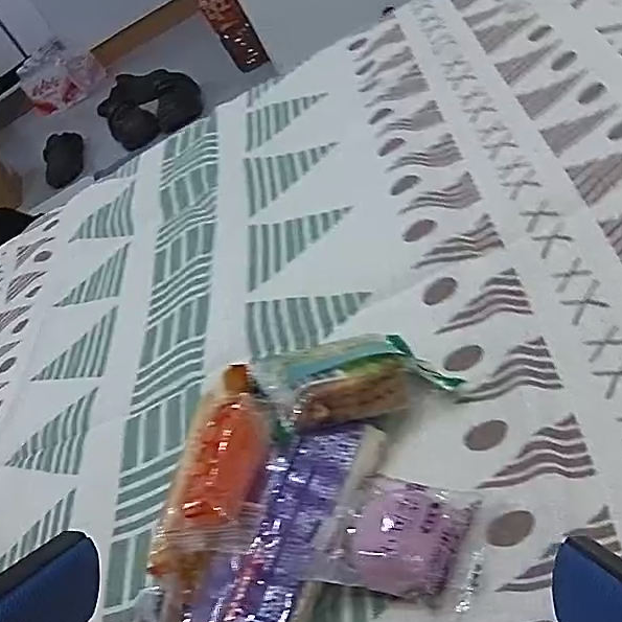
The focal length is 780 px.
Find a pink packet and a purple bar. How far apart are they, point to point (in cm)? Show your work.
Pink packet: at (408, 534), depth ≈ 25.3 cm
Purple bar: at (293, 555), depth ≈ 27.1 cm
Gap in the image plane ≈ 4.0 cm
Depth gap = 27.1 - 25.3 = 1.8 cm
Straight-line distance = √(gap in the image plane² + depth gap²) = √(4.0² + 1.8²) = 4.4 cm
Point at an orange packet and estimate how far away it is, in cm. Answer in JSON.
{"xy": [214, 503], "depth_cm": 27.8}
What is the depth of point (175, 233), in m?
0.541
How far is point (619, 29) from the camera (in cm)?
42.1
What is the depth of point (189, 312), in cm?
46.2
